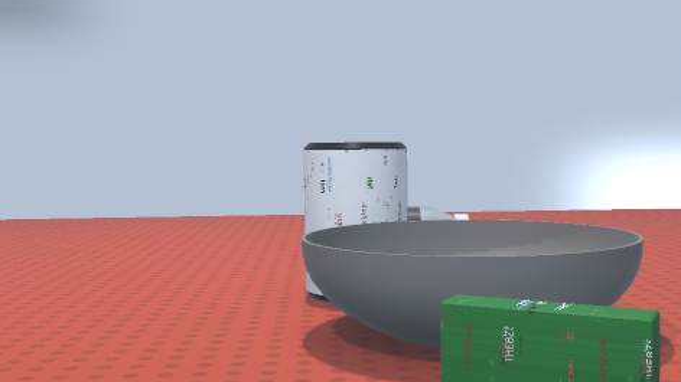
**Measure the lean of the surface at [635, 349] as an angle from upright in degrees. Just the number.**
0

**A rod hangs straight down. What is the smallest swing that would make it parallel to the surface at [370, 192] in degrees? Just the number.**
0

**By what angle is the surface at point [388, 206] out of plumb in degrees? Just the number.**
0

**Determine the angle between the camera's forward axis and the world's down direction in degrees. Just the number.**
87

